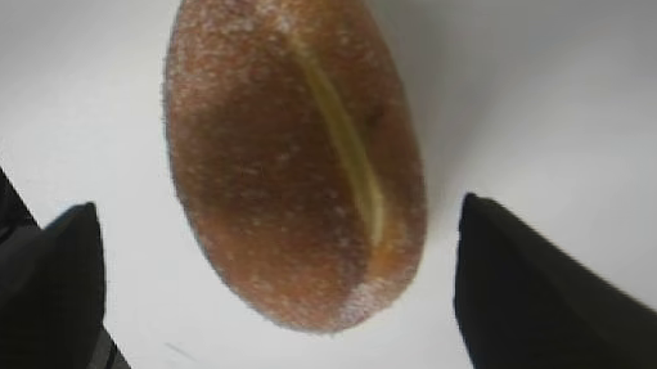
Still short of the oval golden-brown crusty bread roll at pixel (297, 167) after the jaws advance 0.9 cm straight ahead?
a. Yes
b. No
a
